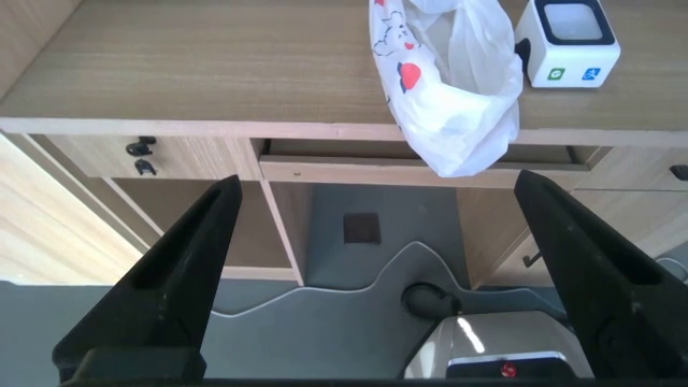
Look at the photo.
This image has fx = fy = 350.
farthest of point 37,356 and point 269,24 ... point 37,356
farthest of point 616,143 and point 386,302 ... point 386,302
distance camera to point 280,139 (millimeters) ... 547
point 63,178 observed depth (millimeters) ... 590
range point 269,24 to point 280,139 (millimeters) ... 182
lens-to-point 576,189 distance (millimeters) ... 613
